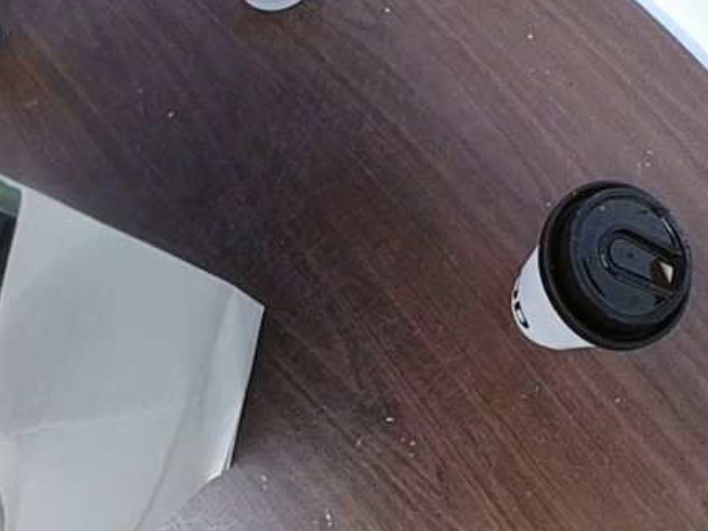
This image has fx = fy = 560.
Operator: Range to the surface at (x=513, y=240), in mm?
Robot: That's 385 mm.
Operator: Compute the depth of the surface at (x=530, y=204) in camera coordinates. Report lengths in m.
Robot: I'd estimate 0.392 m.
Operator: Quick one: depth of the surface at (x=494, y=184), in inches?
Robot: I'd say 15.6 in.
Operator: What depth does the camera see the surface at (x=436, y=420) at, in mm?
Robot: Depth: 352 mm.
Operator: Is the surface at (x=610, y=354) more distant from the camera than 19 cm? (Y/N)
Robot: Y
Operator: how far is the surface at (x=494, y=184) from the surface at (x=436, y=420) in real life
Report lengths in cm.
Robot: Best guess: 17.2 cm.
